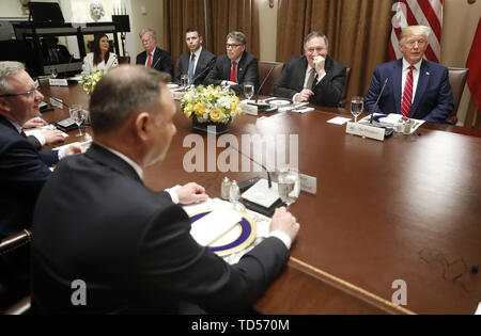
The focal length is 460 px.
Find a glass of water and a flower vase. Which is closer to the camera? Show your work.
Glass of water: pixel (289, 185), depth ≈ 165.0 cm
Flower vase: pixel (210, 127), depth ≈ 243.5 cm
Compare the depths: 165.0 < 243.5
Closer to the camera: glass of water
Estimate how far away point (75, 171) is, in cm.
135.2
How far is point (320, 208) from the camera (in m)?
1.73
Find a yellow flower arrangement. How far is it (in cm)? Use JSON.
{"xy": [211, 105], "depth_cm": 236.8}
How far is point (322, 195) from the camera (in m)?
1.81
